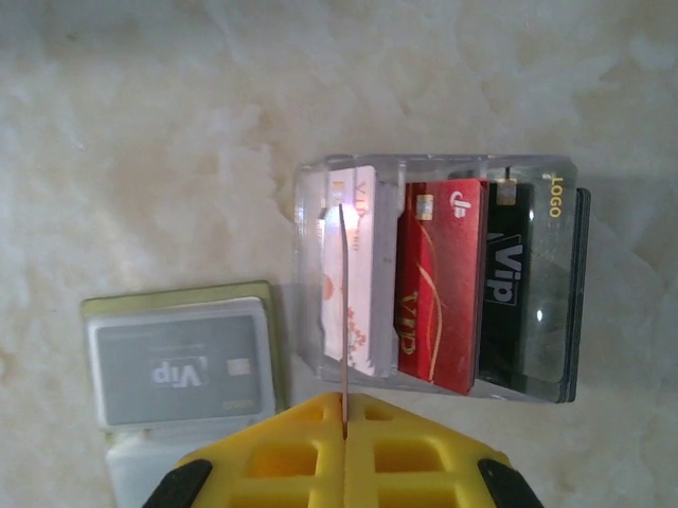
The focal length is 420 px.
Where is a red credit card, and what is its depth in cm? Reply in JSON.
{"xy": [443, 221], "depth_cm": 17.3}
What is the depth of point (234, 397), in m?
0.222
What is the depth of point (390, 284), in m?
0.180
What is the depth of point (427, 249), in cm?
18.0
